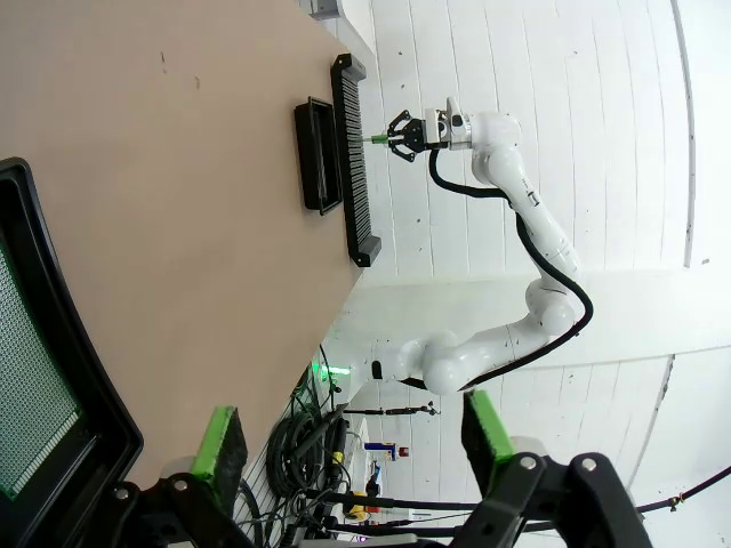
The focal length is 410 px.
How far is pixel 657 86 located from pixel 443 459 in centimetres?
261.7

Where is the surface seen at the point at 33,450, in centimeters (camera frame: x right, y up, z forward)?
(-18.4, -9.6, 16.2)

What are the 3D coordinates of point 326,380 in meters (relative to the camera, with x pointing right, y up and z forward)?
(-0.101, -0.273, 1.084)

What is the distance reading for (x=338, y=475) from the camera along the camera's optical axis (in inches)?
41.81

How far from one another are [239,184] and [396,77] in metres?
1.755

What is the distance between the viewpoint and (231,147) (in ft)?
1.361

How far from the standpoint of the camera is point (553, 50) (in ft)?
5.672

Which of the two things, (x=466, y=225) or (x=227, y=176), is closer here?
(x=227, y=176)

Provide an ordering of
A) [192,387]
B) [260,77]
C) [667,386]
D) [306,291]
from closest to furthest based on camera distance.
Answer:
[192,387] → [260,77] → [306,291] → [667,386]

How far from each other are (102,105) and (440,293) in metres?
2.034

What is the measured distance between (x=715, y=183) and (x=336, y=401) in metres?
2.345

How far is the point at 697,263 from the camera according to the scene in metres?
1.852

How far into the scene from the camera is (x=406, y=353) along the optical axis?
3.571ft

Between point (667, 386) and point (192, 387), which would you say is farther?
point (667, 386)

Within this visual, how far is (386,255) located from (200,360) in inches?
73.02

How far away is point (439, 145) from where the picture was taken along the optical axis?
912 mm

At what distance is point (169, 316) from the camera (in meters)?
0.310

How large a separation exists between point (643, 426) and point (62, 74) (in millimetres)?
3113

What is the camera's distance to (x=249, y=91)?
45.1 centimetres

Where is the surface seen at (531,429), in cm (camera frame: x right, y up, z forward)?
(102.9, -92.5, 227.6)

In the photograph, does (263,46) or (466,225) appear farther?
(466,225)

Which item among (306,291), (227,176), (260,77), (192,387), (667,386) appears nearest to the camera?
(192,387)

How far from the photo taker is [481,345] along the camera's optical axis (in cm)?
100.7
